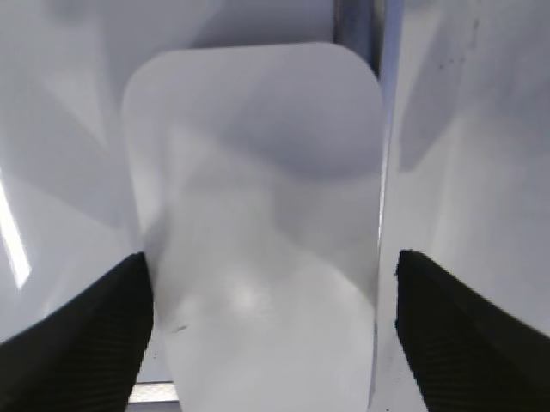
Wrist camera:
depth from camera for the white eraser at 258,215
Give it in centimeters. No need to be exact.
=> approximately 11 cm
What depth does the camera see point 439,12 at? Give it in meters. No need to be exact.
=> approximately 0.13 m
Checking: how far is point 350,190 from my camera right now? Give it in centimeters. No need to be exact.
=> approximately 11 cm
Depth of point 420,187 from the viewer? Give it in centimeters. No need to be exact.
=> approximately 15 cm
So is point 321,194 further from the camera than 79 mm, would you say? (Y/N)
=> Y
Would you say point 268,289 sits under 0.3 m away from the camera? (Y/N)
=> Y
